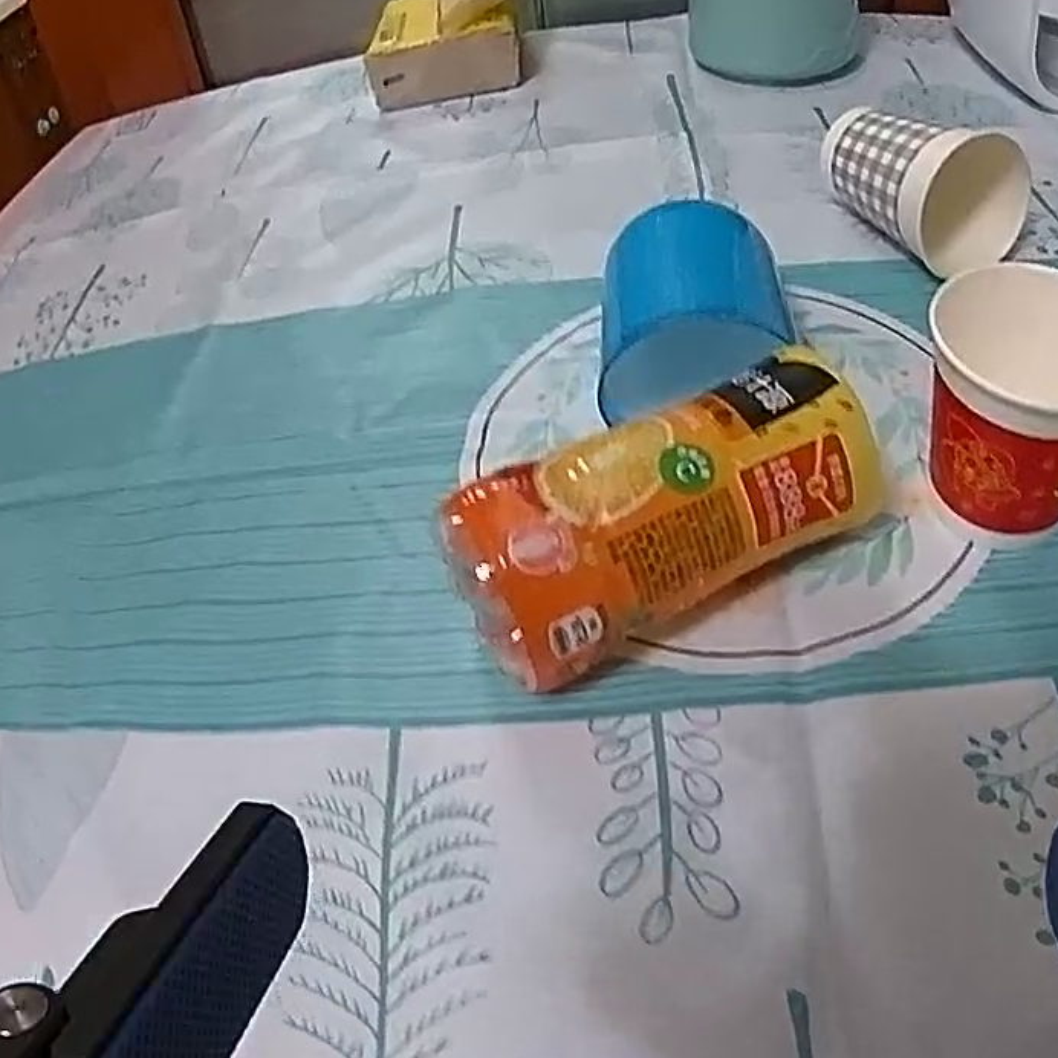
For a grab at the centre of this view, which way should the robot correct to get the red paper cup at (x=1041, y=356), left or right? Right.
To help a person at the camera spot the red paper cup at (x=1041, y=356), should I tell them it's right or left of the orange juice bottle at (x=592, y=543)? Right.
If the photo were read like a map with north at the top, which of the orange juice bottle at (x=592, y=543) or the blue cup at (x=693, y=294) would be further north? The blue cup.
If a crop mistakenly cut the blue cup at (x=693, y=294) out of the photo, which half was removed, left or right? Right.
